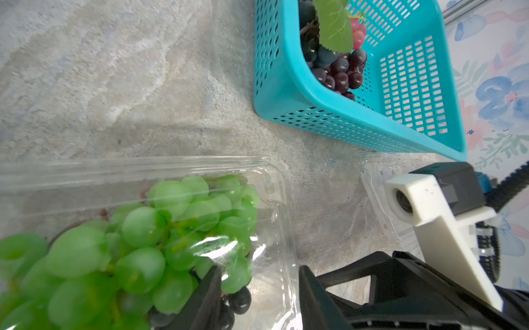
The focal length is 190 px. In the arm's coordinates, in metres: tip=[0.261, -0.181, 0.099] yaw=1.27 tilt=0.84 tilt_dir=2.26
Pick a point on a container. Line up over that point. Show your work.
Container: at (52, 195)
Spot straight below the gripper: (211, 245)
Gap right in the image ≈ -0.108 m
Gap up in the image ≈ 0.040 m
Image right, in the arm's axes = (cos(yaw), sin(yaw)) = (cos(1.27), sin(1.27)) = (0.296, 0.955)
Image up, in the arm's axes = (-sin(yaw), cos(yaw)) = (-0.955, 0.296)
Move = gap right · image right + gap up · image up = -0.108 · (0.296, 0.955) + 0.040 · (-0.955, 0.296) = (-0.070, -0.091) m
New position = tip + move = (0.261, -0.181) + (-0.070, -0.091) = (0.191, -0.272) m
Distance to move = √((-0.070)² + (-0.091)²) = 0.115 m
Lined up to begin with (within 0.02 m)? 0.115 ≥ 0.02, so no
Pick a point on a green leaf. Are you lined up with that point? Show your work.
Green leaf: at (335, 24)
Spot straight below the gripper: (211, 245)
Gap right in the image ≈ 0.055 m
Gap up in the image ≈ 0.157 m
Image right, in the arm's axes = (cos(yaw), sin(yaw)) = (cos(1.27), sin(1.27)) = (0.296, 0.955)
Image up, in the arm's axes = (-sin(yaw), cos(yaw)) = (-0.955, 0.296)
Move = gap right · image right + gap up · image up = 0.055 · (0.296, 0.955) + 0.157 · (-0.955, 0.296) = (-0.134, 0.099) m
New position = tip + move = (0.261, -0.181) + (-0.134, 0.099) = (0.127, -0.082) m
Distance to move = √((-0.134)² + 0.099²) = 0.167 m
Lined up (within 0.02 m)? 0.167 ≥ 0.02, so no
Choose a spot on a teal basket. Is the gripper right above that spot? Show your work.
Teal basket: at (403, 116)
Spot straight below the gripper: (211, 245)
Gap right in the image ≈ 0.326 m
Gap up in the image ≈ 0.183 m
Image right, in the arm's axes = (cos(yaw), sin(yaw)) = (cos(1.27), sin(1.27)) = (0.296, 0.955)
Image up, in the arm's axes = (-sin(yaw), cos(yaw)) = (-0.955, 0.296)
Move = gap right · image right + gap up · image up = 0.326 · (0.296, 0.955) + 0.183 · (-0.955, 0.296) = (-0.078, 0.365) m
New position = tip + move = (0.261, -0.181) + (-0.078, 0.365) = (0.183, 0.184) m
Distance to move = √((-0.078)² + 0.365²) = 0.373 m
Lined up (within 0.02 m)? 0.373 ≥ 0.02, so no
